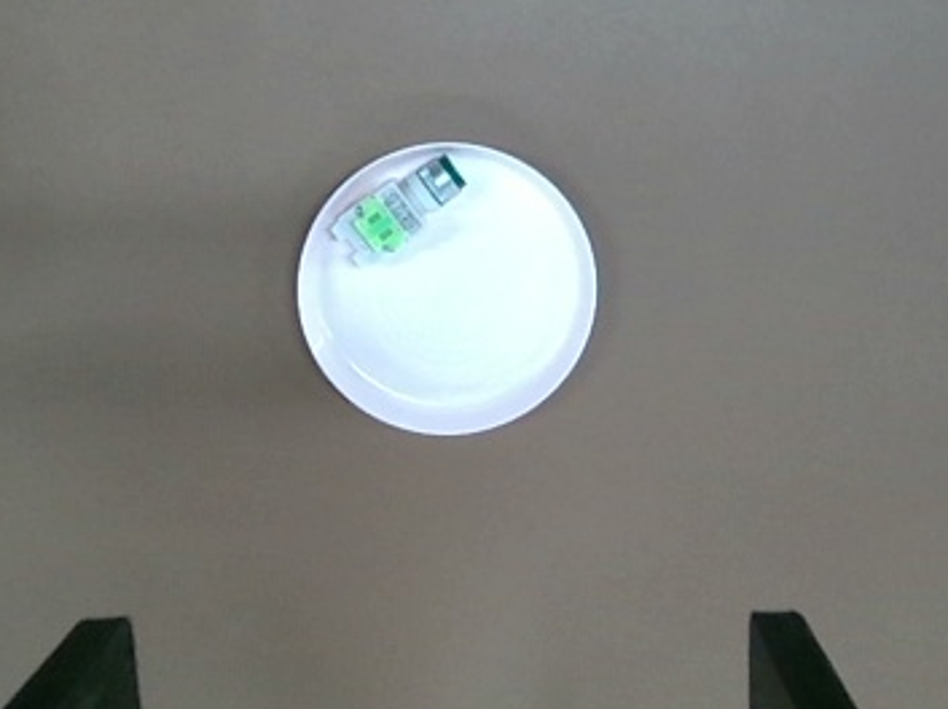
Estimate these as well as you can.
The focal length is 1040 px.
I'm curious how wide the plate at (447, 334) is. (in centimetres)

about 18.5 cm

